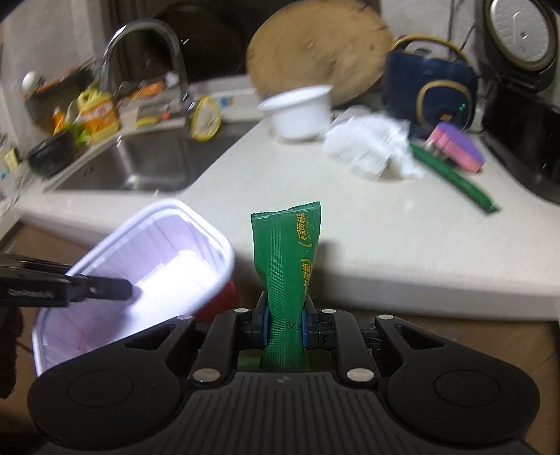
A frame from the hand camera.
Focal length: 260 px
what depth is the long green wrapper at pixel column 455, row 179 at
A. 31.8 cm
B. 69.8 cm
A

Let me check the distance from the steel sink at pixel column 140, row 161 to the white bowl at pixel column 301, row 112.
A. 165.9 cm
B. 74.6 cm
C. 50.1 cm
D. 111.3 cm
B

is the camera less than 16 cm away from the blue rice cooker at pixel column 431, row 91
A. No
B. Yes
A

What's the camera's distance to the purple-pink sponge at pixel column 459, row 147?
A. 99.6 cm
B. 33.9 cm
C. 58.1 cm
B

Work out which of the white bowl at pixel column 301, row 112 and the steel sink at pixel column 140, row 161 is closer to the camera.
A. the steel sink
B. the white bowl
B

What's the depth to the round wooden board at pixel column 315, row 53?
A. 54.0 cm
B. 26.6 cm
A

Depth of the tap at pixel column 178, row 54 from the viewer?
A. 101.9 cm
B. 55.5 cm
B

